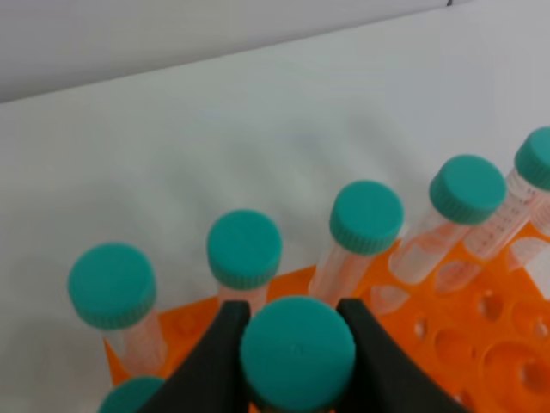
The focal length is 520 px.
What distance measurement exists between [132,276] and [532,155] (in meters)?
0.127

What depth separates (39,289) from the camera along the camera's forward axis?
0.786 feet

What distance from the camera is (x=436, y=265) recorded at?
0.210m

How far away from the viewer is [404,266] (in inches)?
7.99

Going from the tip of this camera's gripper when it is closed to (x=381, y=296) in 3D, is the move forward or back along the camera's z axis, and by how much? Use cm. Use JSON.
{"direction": "forward", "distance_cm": 8.6}

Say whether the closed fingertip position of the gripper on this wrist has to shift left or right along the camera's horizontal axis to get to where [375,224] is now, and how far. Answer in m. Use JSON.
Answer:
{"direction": "right", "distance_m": 0.024}

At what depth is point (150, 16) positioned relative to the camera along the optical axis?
0.309 m

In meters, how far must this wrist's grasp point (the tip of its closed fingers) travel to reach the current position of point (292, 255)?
0.151

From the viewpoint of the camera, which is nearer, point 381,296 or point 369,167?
point 381,296

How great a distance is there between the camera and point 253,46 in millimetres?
362

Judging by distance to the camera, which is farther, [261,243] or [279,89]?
[279,89]

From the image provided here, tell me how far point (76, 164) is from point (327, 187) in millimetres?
140

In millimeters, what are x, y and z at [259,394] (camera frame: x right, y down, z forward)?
(-3, 32, 89)

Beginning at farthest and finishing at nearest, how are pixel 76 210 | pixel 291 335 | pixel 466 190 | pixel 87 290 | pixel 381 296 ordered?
pixel 76 210, pixel 381 296, pixel 466 190, pixel 87 290, pixel 291 335

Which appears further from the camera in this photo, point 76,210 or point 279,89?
point 279,89

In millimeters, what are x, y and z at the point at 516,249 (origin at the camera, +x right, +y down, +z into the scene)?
(100, 17, 222)

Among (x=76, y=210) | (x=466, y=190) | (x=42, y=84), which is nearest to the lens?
(x=466, y=190)

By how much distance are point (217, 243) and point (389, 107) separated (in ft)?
0.755

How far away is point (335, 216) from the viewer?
0.148m

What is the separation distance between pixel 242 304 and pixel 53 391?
140 millimetres

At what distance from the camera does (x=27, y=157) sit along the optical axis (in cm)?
28.4

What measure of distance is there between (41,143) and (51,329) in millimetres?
113

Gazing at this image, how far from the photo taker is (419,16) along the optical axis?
1.282 feet

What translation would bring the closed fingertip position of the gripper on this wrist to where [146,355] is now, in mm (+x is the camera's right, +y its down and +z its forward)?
(-44, 15, 37)

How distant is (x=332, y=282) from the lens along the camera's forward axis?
180mm

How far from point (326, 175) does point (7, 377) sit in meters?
0.187

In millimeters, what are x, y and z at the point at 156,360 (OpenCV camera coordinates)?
(-41, 51, 174)
